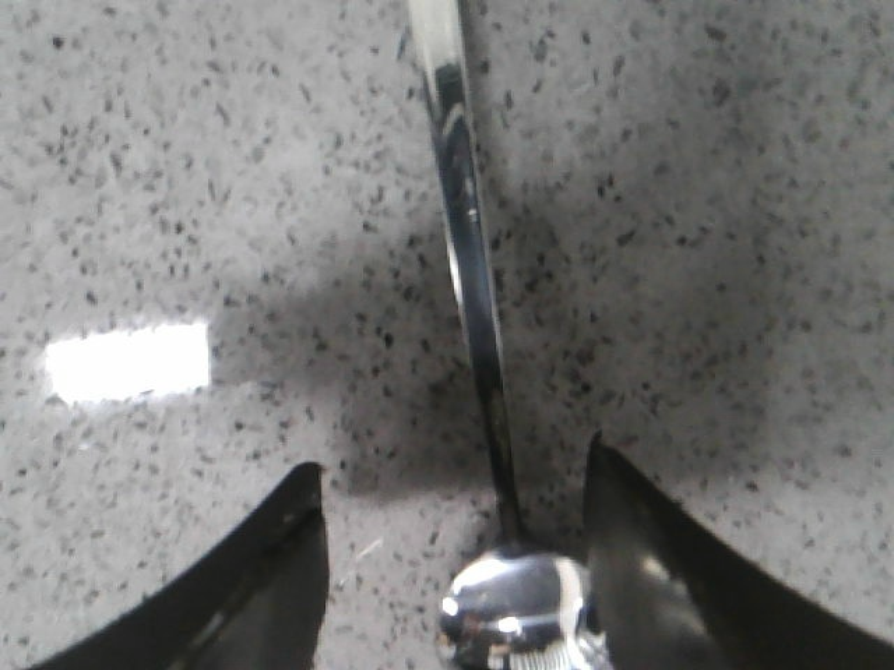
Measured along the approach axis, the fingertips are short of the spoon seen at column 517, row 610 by 0.5 in.
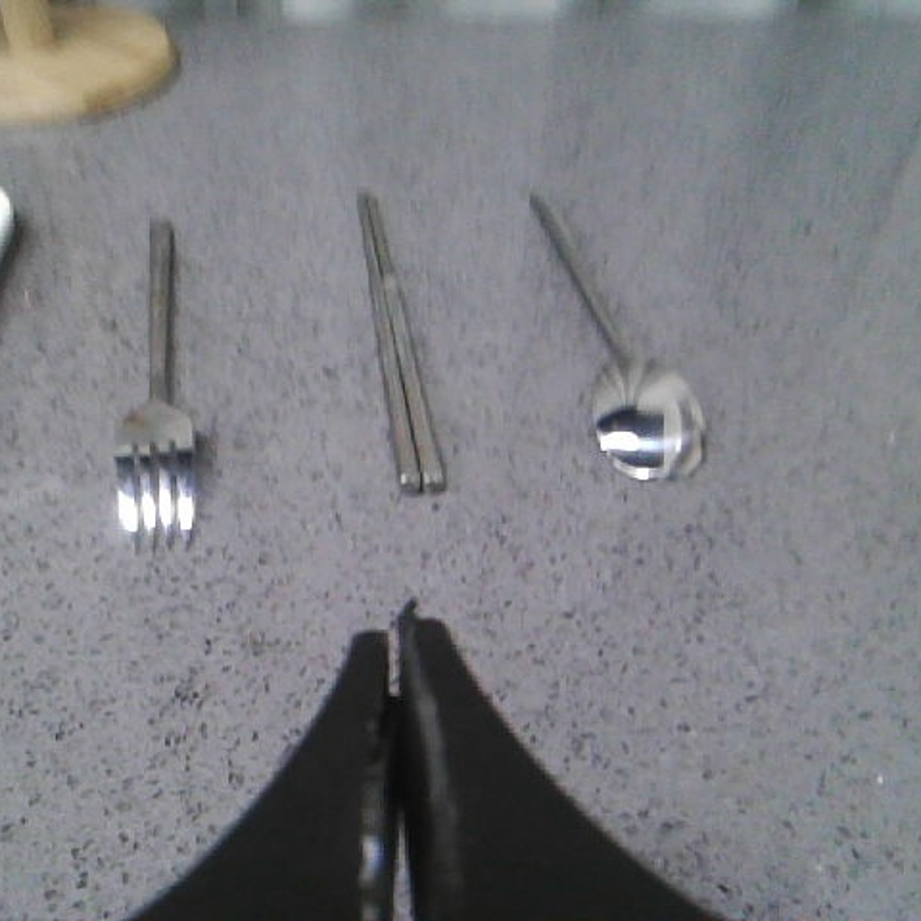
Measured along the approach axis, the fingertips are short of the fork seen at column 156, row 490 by 6.6 in.
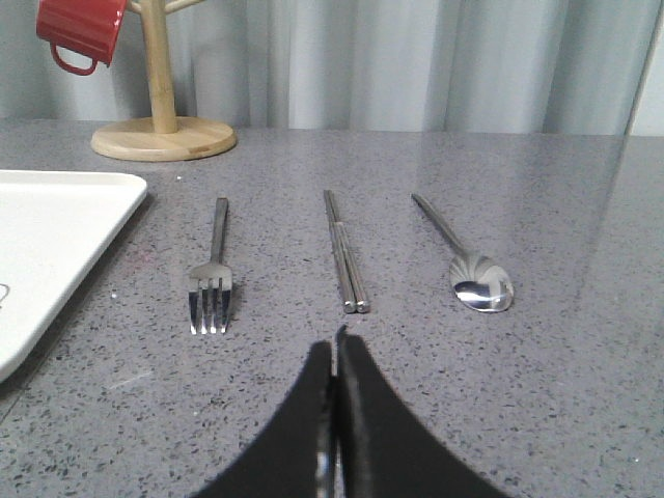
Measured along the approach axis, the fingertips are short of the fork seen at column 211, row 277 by 6.8 in.
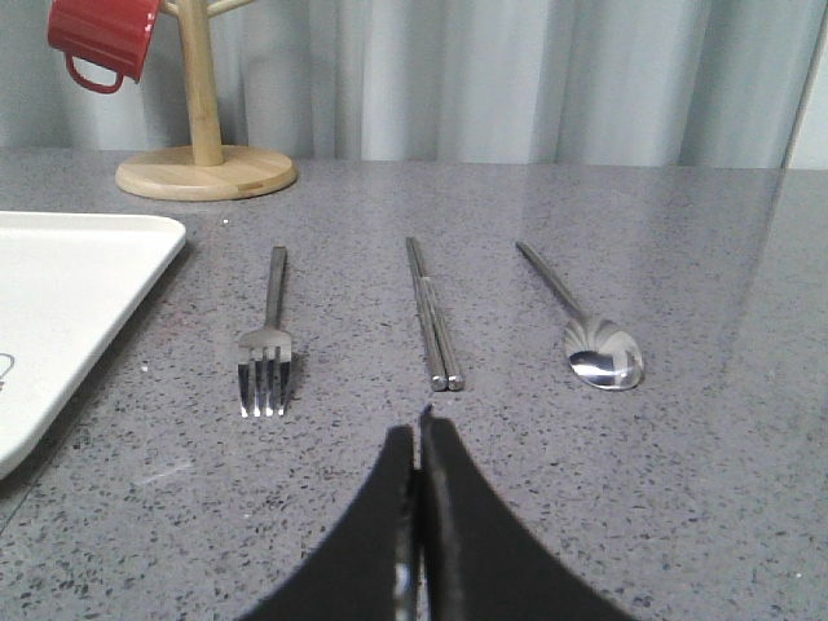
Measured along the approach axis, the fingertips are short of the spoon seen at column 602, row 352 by 7.2 in.
